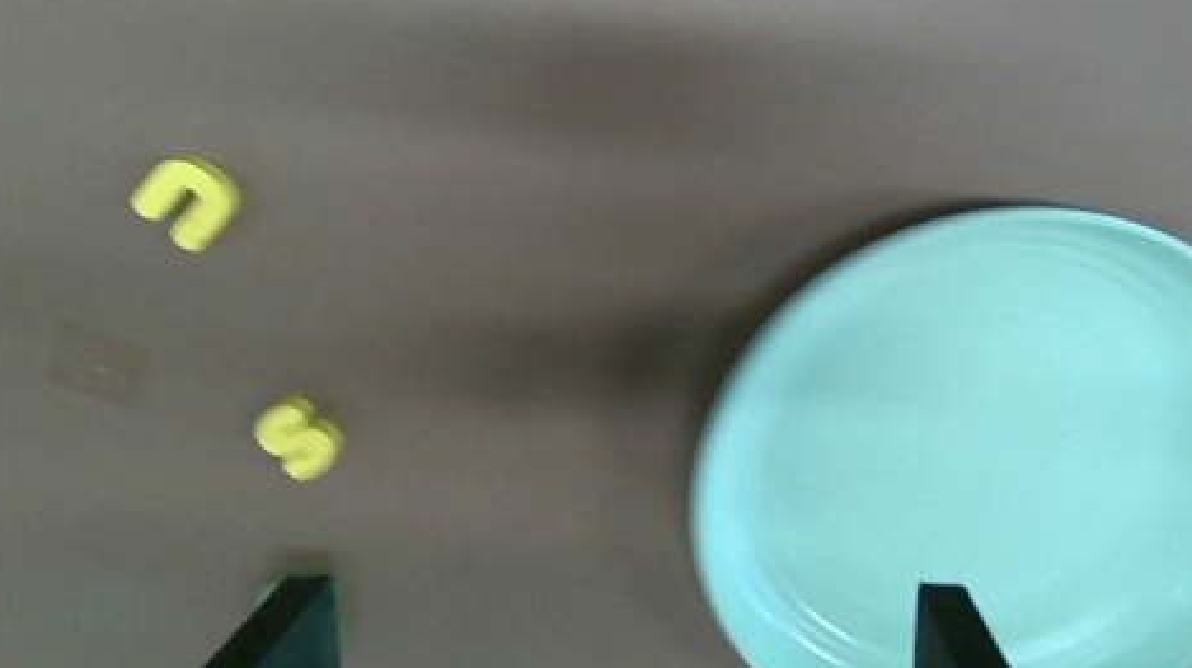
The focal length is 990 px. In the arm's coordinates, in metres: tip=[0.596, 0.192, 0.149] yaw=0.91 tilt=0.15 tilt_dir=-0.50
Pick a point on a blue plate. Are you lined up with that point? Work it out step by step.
Blue plate: at (1035, 410)
Where the gripper would land: (649, 309)
Gap right in the picture ≈ 0.127 m
Gap up in the picture ≈ -0.036 m
Picture right, in the arm's axes = (cos(yaw), sin(yaw)) = (cos(0.91), sin(0.91)) = (0.614, 0.790)
Picture up, in the arm's axes = (-sin(yaw), cos(yaw)) = (-0.790, 0.614)
Move = gap right × picture right + gap up × picture up = 0.127 × (0.614, 0.790) + (-0.036) × (-0.790, 0.614) = (0.106, 0.078) m
Target = tip + move = (0.596, 0.192) + (0.106, 0.078) = (0.702, 0.270) m
Distance to move = √(0.106² + 0.078²) = 0.132 m
Lined up (within 0.02 m)? 0.132 ≥ 0.02, so no
